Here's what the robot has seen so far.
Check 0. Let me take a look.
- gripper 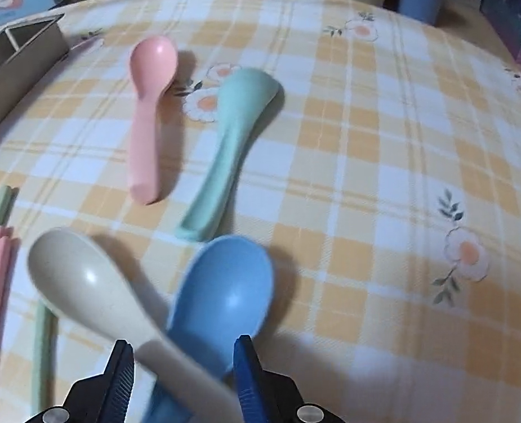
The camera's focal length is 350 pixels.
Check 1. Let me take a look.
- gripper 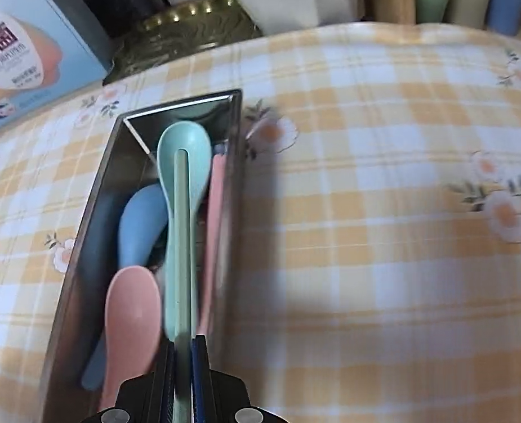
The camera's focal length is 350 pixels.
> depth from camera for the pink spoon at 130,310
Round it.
About 18 centimeters
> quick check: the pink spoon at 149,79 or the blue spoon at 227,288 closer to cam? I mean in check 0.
The blue spoon
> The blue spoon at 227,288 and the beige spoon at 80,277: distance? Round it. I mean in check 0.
About 7 centimeters
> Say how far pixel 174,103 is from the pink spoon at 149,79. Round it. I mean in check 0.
About 3 centimeters
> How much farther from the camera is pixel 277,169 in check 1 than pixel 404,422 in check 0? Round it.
12 centimeters
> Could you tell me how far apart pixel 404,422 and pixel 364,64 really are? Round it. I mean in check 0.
About 25 centimeters
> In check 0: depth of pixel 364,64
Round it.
About 26 centimeters
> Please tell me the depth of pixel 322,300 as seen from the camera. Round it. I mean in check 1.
About 18 centimeters
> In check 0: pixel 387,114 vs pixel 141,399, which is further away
Pixel 387,114
